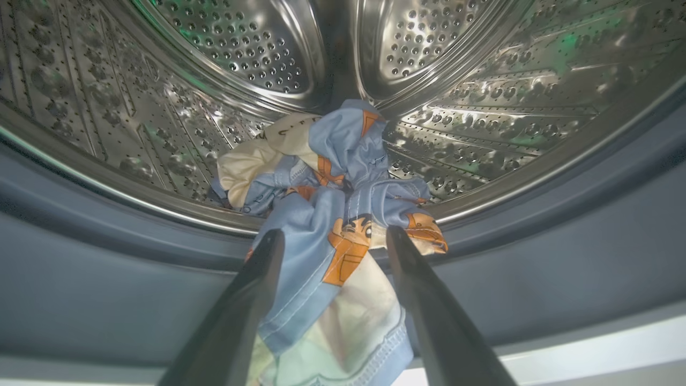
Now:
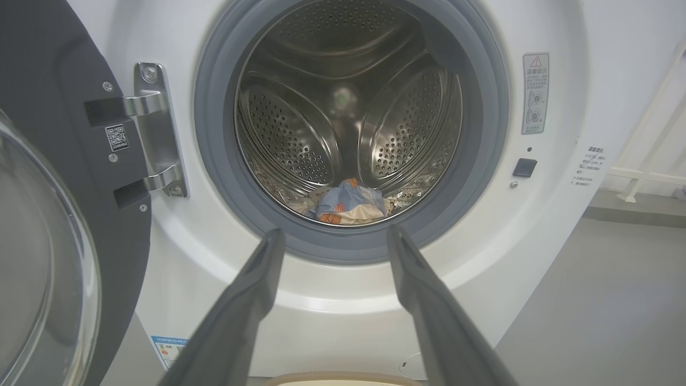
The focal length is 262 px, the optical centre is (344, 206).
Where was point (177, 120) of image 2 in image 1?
out of view
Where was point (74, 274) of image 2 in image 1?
out of view
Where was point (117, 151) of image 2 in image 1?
out of view
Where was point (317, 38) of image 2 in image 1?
out of view
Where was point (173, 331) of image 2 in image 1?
out of view
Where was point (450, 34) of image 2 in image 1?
out of view
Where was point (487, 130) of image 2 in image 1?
out of view
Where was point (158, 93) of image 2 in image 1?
out of view
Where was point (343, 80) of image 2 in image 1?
out of view
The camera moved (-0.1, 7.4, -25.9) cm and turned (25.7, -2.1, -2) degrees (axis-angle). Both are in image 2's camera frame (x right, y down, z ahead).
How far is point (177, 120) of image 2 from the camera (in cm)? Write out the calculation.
Match in image 1: out of view, so can't triangulate
Depth by eye ≈ 26.6 cm
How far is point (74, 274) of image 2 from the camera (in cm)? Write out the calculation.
Match in image 1: out of view, so can't triangulate
Depth by eye ≈ 19.2 cm
